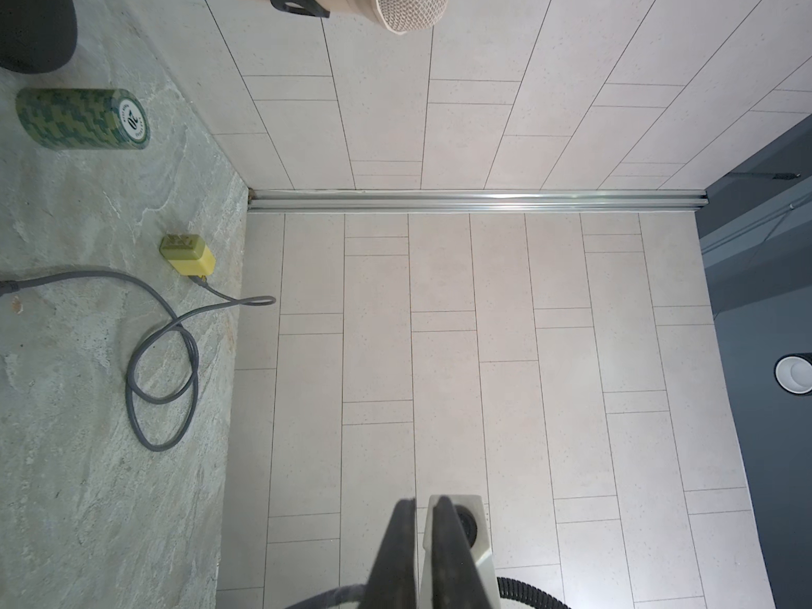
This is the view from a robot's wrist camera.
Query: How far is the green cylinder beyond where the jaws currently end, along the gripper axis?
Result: 21.9 centimeters.
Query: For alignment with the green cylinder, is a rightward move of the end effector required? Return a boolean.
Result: False
